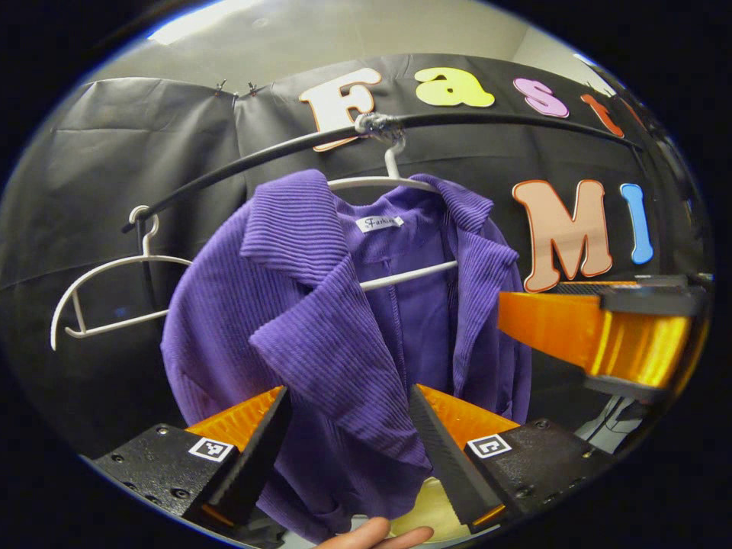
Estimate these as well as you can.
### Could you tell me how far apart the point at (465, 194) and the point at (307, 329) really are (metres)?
0.194 metres

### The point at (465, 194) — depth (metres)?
0.206 metres

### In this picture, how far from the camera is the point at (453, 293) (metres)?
0.229 metres

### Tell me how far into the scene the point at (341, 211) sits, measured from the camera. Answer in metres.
0.216 metres

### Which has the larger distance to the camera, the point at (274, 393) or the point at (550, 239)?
The point at (550, 239)

